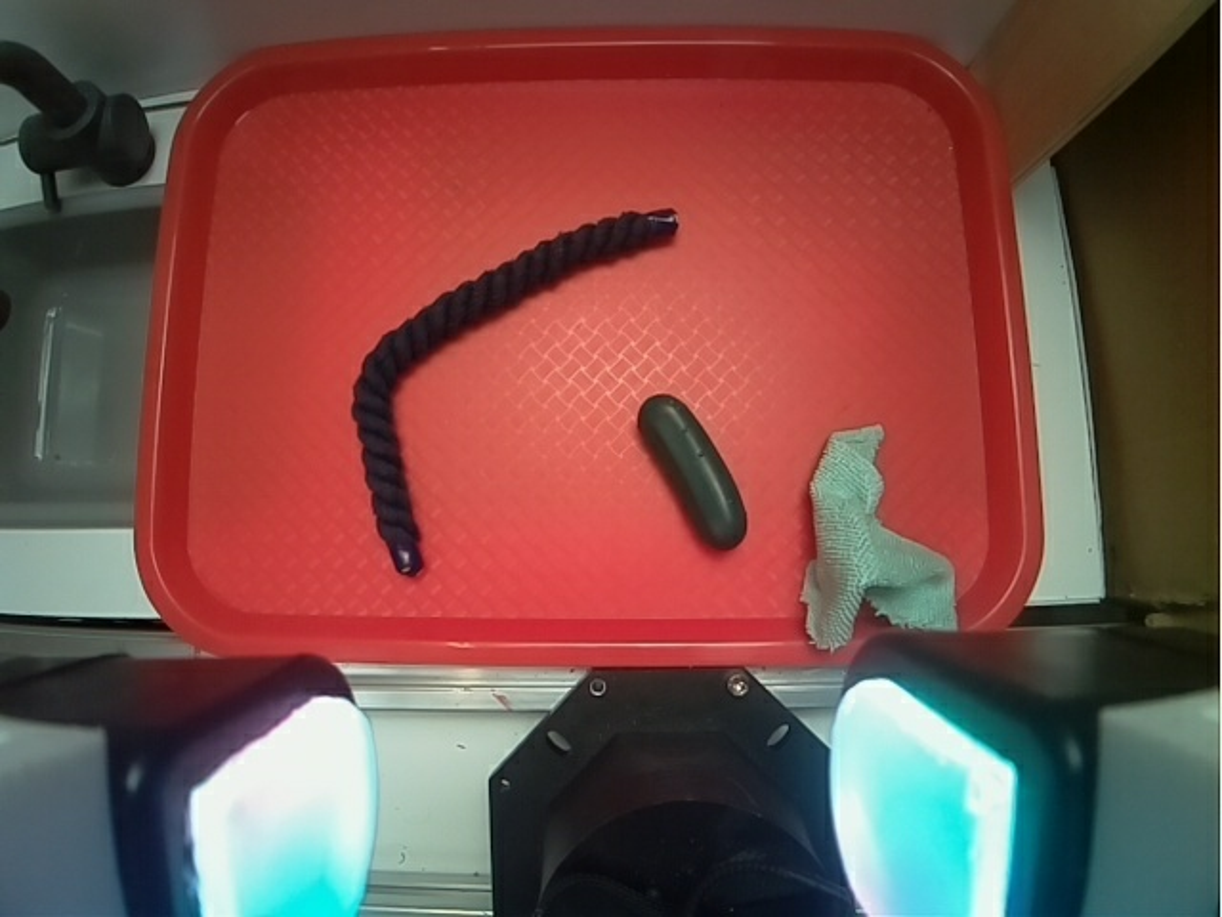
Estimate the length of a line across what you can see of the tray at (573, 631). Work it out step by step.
True size ~ 41.7 cm
Edges: (149, 348), (1026, 348)
Apparent size = 1026 - 149 = 877 px
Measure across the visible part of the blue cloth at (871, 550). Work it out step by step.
True size ~ 8.3 cm
Edges: (851, 431), (883, 617)
Apparent size = sqrt((883 - 851)**2 + (617 - 431)**2) = 189 px
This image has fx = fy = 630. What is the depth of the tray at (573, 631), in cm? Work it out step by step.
Distance = focal length * true size / apparent size = 630 * 41.7 / 877 = 30.0 cm
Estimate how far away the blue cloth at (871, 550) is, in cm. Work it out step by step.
Distance = focal length * true size / apparent size = 630 * 8.3 / 189 = 27.7 cm
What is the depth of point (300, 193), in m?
0.314
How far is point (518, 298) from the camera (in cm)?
30.4
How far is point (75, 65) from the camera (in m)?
0.309
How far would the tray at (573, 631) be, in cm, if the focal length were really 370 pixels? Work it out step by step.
Distance = focal length * true size / apparent size = 370 * 41.7 / 877 = 17.6 cm
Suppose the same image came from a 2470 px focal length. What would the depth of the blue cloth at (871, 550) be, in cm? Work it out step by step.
Distance = focal length * true size / apparent size = 2470 * 8.3 / 189 = 108.5 cm
